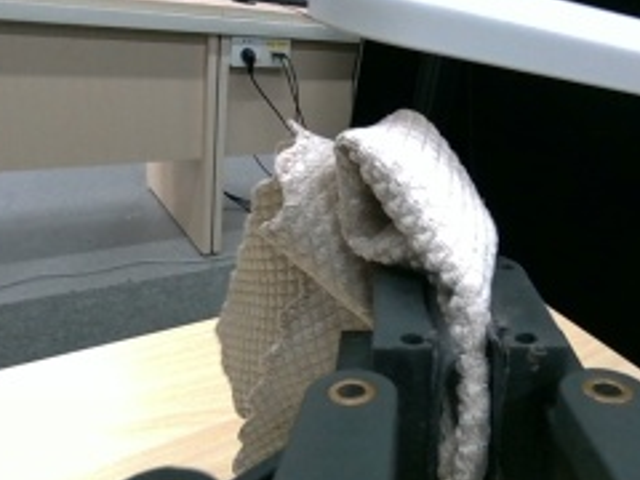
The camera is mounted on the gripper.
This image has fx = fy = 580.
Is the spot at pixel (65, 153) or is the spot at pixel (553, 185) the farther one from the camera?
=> the spot at pixel (65, 153)
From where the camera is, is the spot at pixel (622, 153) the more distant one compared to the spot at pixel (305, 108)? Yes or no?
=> no
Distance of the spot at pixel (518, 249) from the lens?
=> approx. 1.42m
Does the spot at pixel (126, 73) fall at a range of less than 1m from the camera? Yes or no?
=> no
